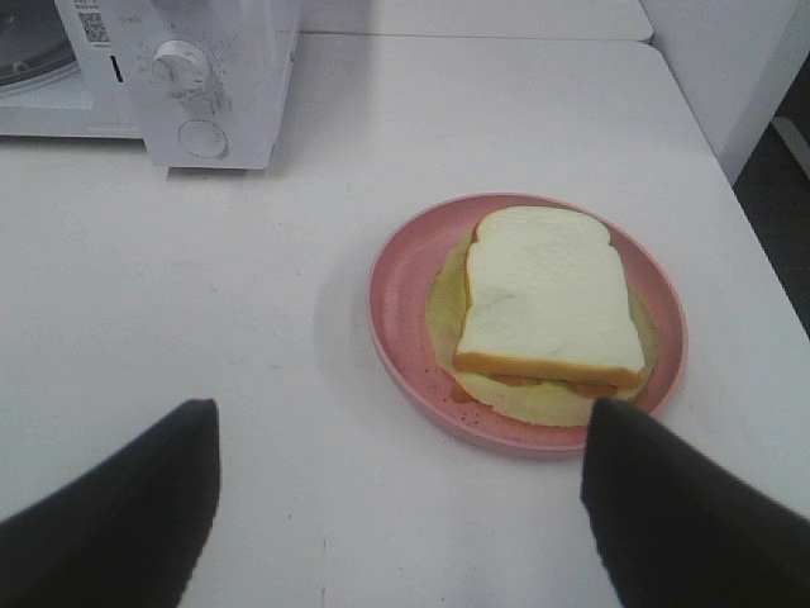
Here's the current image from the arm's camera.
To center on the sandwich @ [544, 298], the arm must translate right.
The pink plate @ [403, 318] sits 0.314 m from the gripper's fingertips.
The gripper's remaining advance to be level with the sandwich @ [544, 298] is 0.259 m.
